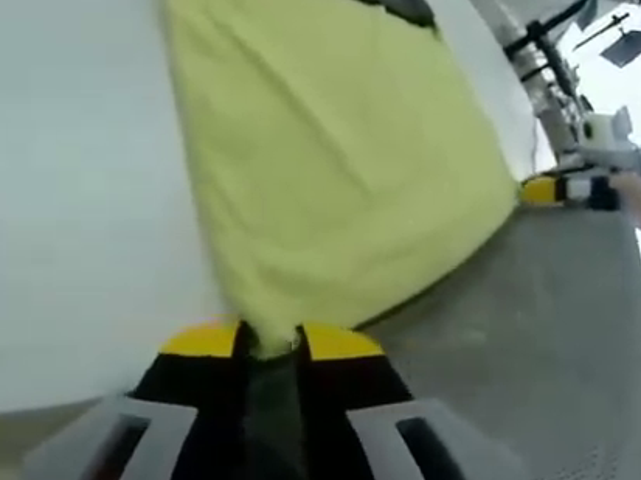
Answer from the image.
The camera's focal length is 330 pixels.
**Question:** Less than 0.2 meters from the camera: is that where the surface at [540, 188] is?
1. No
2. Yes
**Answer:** 1. No

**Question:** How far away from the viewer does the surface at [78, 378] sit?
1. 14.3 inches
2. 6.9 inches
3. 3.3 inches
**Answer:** 3. 3.3 inches

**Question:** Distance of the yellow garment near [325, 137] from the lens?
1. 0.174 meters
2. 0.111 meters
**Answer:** 1. 0.174 meters

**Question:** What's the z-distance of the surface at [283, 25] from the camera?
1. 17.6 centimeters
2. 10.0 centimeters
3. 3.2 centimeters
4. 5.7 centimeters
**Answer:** 1. 17.6 centimeters

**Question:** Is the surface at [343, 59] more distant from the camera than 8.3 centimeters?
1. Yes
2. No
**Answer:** 1. Yes

